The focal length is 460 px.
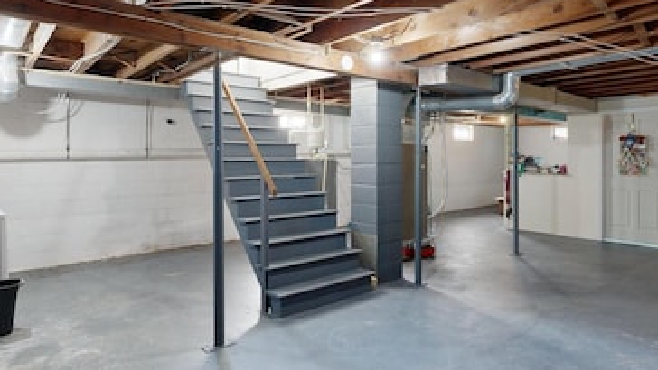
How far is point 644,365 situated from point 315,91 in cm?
541

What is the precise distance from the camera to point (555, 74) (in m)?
5.11

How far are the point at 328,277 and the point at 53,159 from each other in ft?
12.8

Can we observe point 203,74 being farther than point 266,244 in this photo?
Yes

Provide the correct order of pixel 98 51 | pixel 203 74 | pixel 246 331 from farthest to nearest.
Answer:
pixel 203 74 → pixel 98 51 → pixel 246 331

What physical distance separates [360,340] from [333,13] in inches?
89.3

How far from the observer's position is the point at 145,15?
2.95m

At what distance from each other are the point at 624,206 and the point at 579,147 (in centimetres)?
113

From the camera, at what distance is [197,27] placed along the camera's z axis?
3.13 m

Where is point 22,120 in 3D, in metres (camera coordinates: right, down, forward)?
(-3.50, -0.79, 5.85)

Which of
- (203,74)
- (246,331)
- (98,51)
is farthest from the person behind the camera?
(203,74)

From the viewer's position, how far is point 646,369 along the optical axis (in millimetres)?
2678

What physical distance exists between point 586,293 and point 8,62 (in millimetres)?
6078

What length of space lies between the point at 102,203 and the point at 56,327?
270 centimetres

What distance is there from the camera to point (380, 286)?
4613mm

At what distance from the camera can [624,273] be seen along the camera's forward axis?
15.9 ft

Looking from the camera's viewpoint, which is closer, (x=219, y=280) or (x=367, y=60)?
(x=219, y=280)

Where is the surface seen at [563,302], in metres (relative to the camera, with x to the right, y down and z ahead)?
(2.12, 1.06, 3.96)

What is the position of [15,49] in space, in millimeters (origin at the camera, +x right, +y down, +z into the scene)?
(-2588, -1158, 4186)

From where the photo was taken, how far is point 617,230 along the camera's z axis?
6577 millimetres

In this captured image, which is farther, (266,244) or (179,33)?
(266,244)

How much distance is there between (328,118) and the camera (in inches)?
315

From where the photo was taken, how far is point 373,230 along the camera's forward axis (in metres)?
4.59
